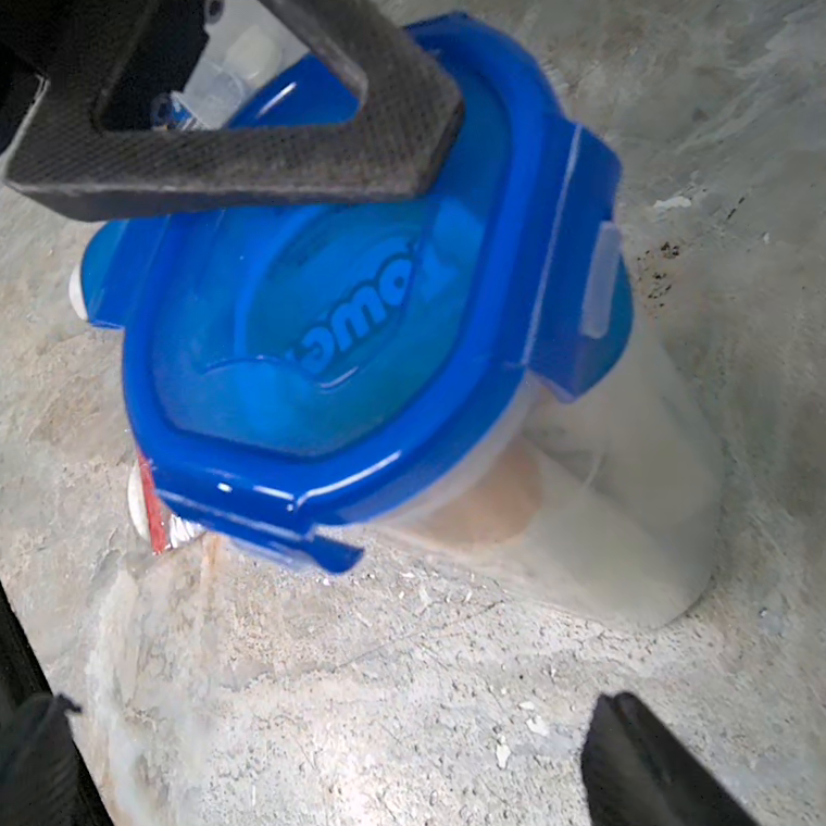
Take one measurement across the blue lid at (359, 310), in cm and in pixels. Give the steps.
Real span ≈ 8.4 cm
Edge pixels: (143, 452), (607, 149)
Span in pixels = √((607 − 143)² + (452 − 149)²) = 554 px
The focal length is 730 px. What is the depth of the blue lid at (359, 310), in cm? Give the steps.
Depth = focal length × real span / span in pixels = 730 × 8.4 / 554 = 11.1 cm
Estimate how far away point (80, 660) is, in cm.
32.4
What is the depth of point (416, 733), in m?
0.226
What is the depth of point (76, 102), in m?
0.134
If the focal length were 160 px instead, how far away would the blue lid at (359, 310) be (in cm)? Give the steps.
Depth = focal length × real span / span in pixels = 160 × 8.4 / 554 = 2.4 cm
